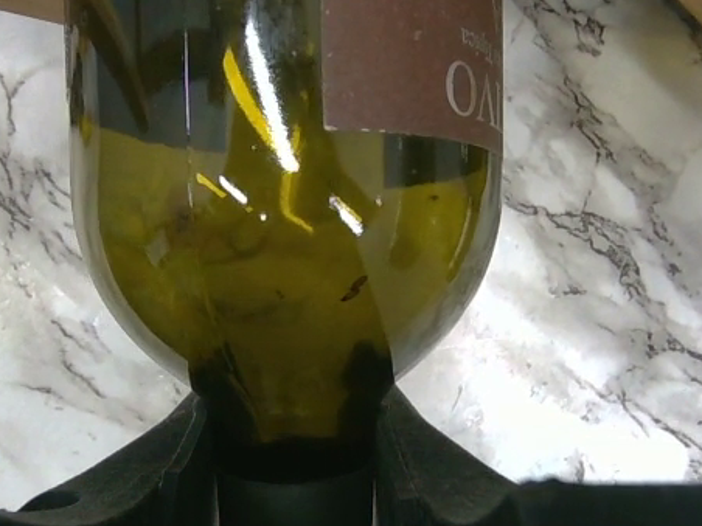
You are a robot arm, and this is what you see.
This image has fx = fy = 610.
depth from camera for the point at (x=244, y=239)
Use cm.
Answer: 9.4 centimeters
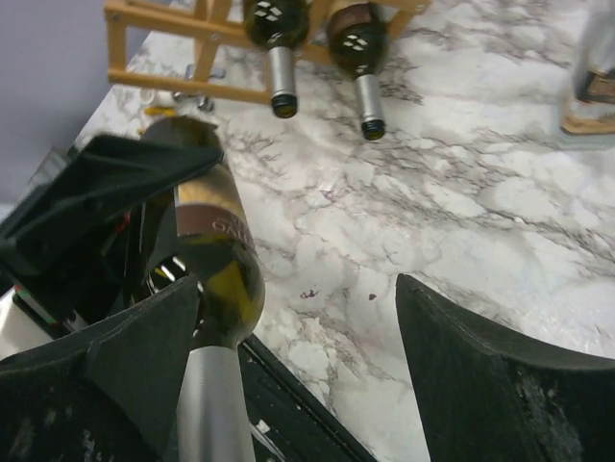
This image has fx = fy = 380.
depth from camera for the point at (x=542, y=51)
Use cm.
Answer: 44.9 centimeters
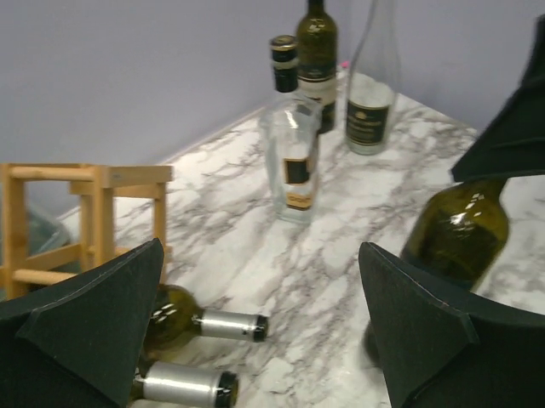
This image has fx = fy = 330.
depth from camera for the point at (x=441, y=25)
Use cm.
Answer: 62.6 centimeters
